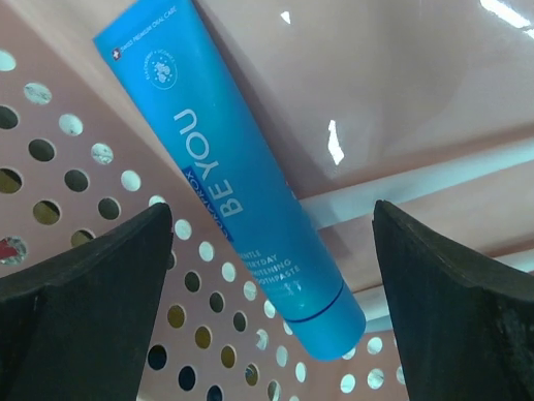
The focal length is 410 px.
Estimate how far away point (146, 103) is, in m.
0.14
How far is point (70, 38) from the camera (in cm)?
14.6
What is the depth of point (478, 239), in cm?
16.9
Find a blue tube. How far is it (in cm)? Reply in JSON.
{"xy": [157, 49], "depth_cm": 13.1}
